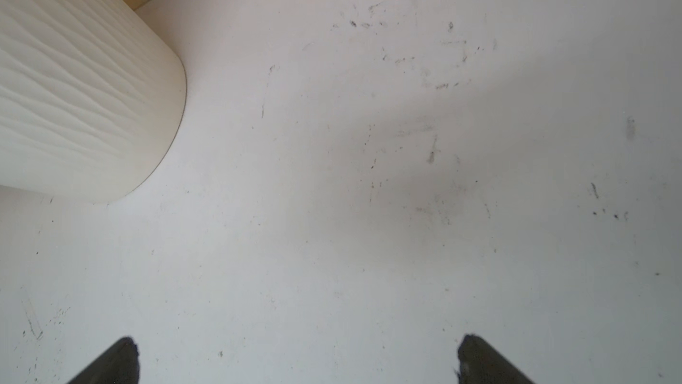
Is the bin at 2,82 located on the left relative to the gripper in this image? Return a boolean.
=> True
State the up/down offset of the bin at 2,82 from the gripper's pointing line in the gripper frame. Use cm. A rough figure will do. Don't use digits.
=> Up: three centimetres.
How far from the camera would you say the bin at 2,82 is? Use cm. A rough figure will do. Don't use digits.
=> Twenty-four centimetres.
